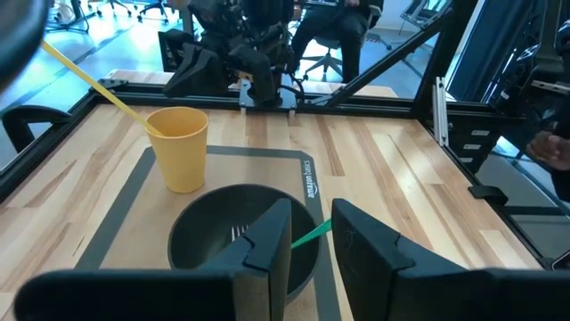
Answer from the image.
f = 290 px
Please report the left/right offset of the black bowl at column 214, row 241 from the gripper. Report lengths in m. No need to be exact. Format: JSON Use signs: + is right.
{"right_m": -0.10}
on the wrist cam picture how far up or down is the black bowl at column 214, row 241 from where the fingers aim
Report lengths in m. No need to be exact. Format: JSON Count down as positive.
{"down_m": 0.15}
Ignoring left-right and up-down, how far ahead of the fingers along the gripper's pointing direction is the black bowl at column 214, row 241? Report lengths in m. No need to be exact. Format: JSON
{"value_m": 0.20}
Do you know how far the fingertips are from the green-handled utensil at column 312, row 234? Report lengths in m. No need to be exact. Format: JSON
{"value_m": 0.20}
